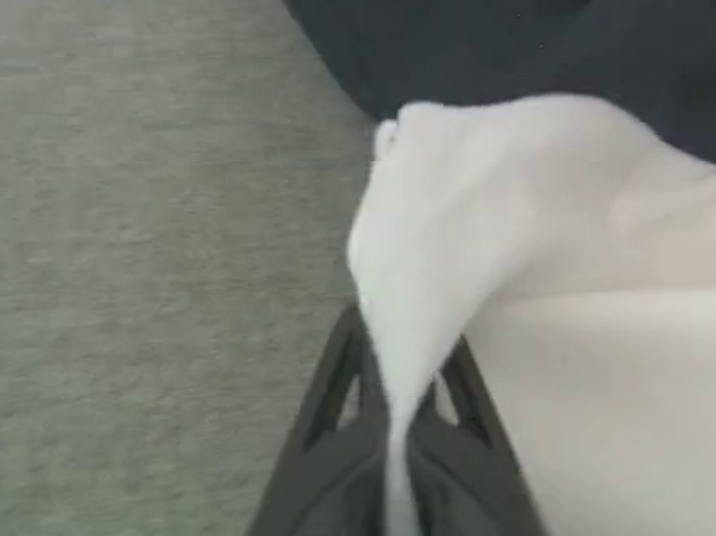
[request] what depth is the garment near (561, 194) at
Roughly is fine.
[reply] 14 cm
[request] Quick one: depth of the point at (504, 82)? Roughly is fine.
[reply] 16 cm
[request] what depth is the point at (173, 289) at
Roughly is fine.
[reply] 15 cm
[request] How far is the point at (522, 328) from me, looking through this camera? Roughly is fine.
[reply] 14 cm
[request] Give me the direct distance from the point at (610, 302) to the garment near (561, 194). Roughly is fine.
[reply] 2 cm
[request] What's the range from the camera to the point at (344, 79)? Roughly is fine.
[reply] 17 cm
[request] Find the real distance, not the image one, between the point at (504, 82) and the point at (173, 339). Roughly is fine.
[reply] 8 cm
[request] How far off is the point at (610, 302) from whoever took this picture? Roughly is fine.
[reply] 14 cm
